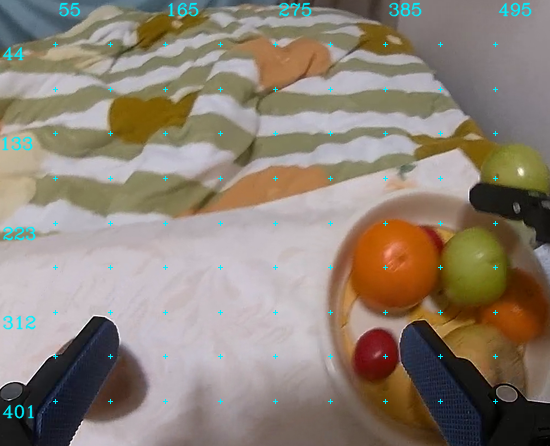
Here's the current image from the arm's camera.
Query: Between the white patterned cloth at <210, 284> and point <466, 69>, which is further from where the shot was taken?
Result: point <466, 69>
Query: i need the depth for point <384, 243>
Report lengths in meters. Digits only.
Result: 0.194
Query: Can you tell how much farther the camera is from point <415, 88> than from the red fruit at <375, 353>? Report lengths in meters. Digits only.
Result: 0.509
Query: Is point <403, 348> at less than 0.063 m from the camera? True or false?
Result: False
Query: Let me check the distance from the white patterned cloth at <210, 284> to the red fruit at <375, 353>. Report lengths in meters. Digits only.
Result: 0.121
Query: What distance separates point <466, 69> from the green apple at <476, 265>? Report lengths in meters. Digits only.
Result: 0.890
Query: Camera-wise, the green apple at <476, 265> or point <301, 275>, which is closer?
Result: green apple at <476, 265>
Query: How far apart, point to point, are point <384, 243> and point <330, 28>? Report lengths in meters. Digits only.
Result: 0.860
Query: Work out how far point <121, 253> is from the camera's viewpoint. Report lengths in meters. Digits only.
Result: 0.239
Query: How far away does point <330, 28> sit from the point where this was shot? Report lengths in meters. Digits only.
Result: 0.833
